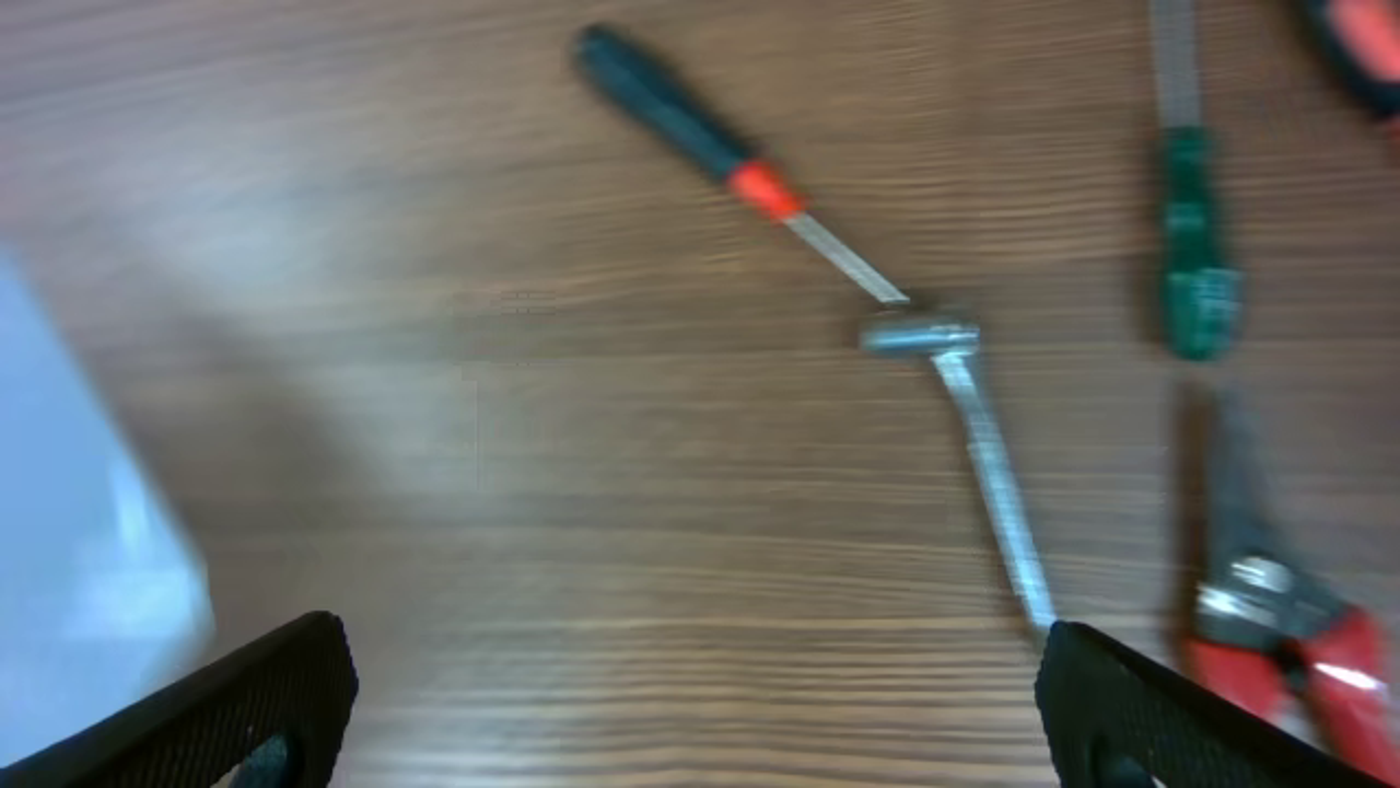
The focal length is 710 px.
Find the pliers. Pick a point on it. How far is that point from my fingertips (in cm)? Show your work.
Where the fingertips would meet: pixel (692, 652), depth ≈ 9.5 cm
Pliers: pixel (1280, 633), depth ≈ 21.7 cm
Ahead = object depth - fingertip depth = 21.7 - 9.5 = 12.2 cm
Right of the fingertips ≈ 18.1 cm
Down from the fingertips ≈ 4.0 cm
Total distance = √(ahead² + right² + down²) = √(12.2² + 18.1² + 4.0²) = 22.2 cm
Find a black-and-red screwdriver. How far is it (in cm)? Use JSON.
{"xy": [628, 75], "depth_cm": 24.2}
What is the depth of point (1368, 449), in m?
0.224
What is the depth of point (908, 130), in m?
0.247
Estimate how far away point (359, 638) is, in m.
0.274
